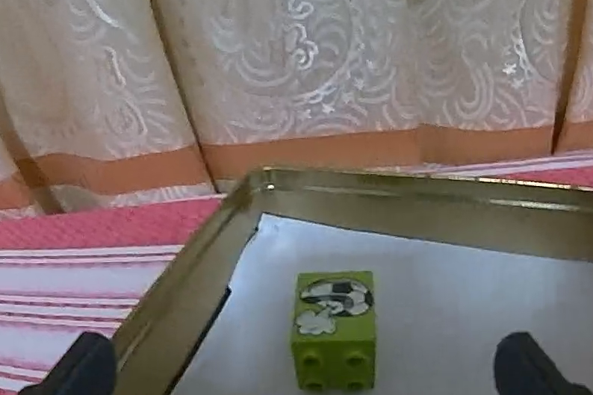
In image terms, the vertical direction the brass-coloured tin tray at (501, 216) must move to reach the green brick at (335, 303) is down.
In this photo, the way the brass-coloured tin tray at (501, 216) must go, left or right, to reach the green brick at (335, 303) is left.
